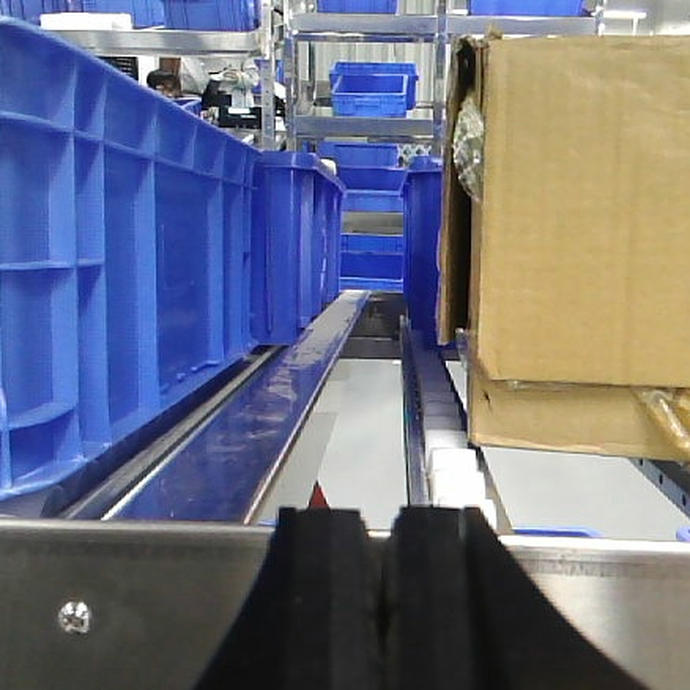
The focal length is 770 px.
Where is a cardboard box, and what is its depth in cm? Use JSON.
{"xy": [678, 207], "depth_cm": 35.0}
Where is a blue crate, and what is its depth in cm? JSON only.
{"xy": [49, 254], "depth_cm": 28.7}
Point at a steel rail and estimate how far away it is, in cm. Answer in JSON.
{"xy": [62, 629], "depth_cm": 19.2}
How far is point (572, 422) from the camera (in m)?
0.38
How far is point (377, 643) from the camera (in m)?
0.08
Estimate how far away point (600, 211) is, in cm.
35.4
